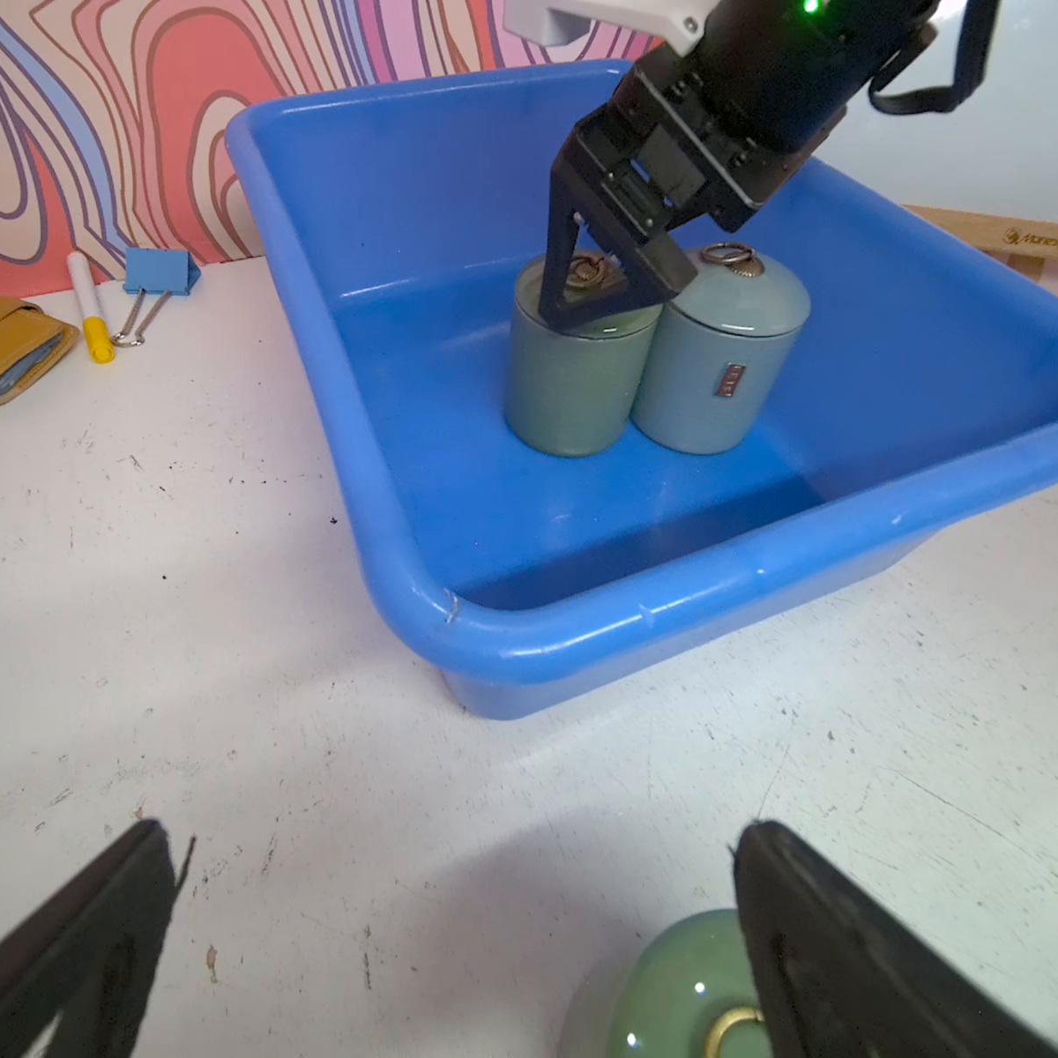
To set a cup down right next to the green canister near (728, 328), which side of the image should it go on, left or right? right
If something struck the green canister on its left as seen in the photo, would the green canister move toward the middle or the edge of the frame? the edge
